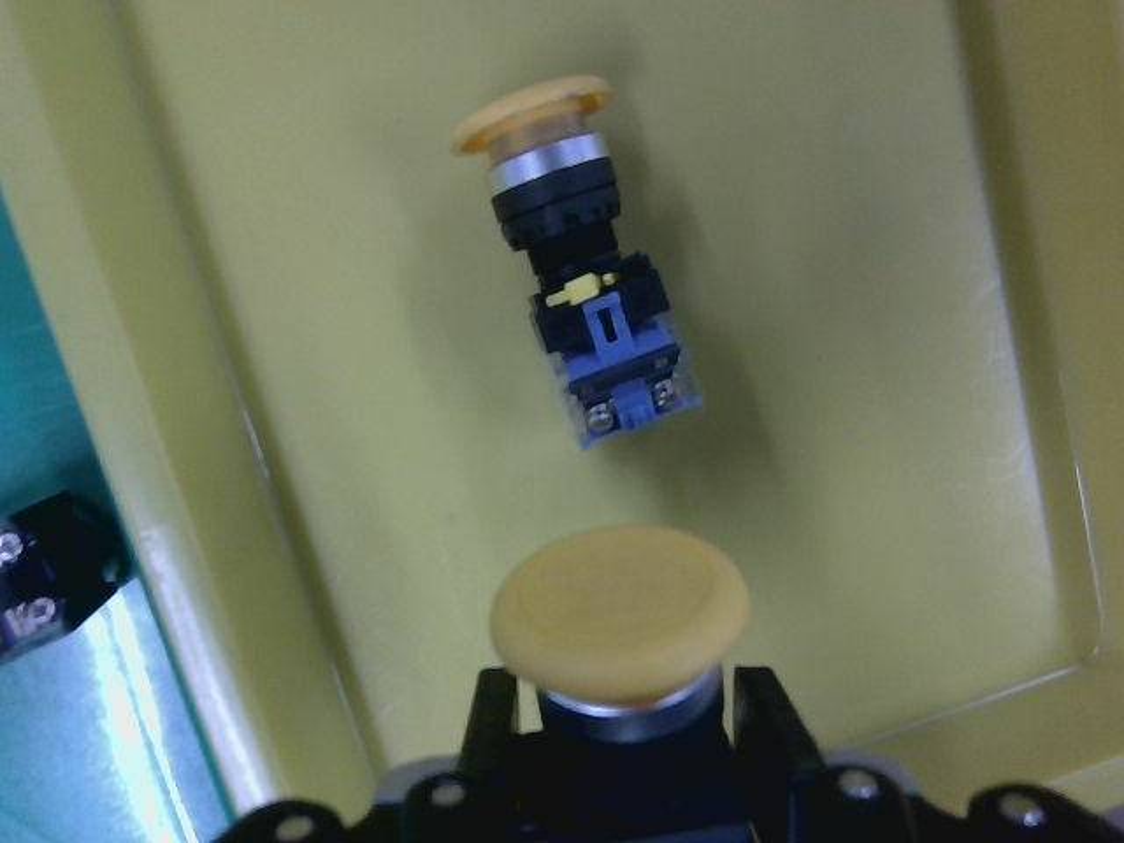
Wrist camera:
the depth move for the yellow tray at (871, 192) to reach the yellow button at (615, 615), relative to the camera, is closer
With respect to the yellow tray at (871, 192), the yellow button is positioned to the left in the frame.
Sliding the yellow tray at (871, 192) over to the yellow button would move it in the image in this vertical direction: down.
